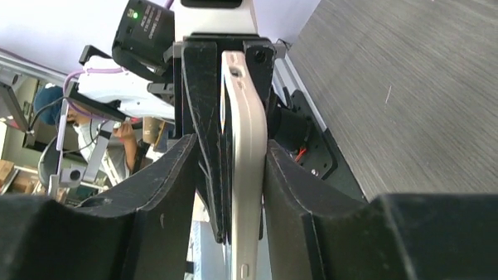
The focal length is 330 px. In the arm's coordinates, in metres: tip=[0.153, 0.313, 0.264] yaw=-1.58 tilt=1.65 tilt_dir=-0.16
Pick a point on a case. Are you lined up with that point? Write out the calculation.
Case: at (248, 147)
Spot straight below the gripper: right of the image
Error right in the image ≈ 0.025 m (measured parallel to the ground, though from here the point appears left of the landing spot)
Error up in the image ≈ -0.025 m
Image right, in the arm's axes = (cos(yaw), sin(yaw)) = (cos(-1.58), sin(-1.58)) = (-0.009, -1.000)
Image up, in the arm's axes = (-sin(yaw), cos(yaw)) = (1.000, -0.009)
Move = error right × image right + error up × image up = 0.025 × (-0.009, -1.000) + (-0.025) × (1.000, -0.009) = (-0.025, -0.025) m
Target = tip + move = (0.153, 0.313) + (-0.025, -0.025) = (0.128, 0.288) m
Distance to move = √((-0.025)² + (-0.025)²) = 0.035 m
Lined up (within 0.02 m)? 0.035 ≥ 0.02, so no
